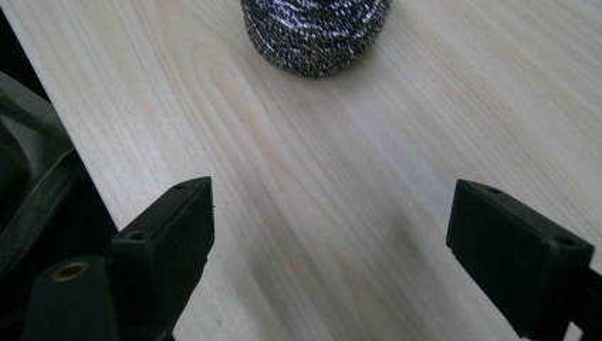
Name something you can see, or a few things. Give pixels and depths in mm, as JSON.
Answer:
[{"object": "ball", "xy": [317, 33], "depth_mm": 110}]

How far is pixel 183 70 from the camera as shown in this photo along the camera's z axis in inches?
5.63

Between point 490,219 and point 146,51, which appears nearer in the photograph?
point 490,219

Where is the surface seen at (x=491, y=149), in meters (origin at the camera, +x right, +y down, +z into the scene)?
(0.079, -0.008, 0.127)

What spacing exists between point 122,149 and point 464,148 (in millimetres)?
146

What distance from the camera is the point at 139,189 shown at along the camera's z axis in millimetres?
130

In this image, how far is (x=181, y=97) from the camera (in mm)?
140

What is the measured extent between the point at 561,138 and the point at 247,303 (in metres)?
0.144

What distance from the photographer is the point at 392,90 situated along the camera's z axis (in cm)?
13.6

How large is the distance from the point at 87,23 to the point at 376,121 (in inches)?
5.83

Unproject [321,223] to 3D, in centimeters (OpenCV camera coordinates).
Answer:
(0.8, 2.1, 12.4)

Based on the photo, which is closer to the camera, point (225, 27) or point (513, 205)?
point (513, 205)

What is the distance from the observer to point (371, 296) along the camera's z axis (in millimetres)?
116

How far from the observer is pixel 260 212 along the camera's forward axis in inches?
4.95

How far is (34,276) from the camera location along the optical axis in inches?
8.54

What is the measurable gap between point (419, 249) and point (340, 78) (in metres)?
0.079

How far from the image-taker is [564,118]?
0.129 meters

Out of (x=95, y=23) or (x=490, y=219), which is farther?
(x=95, y=23)
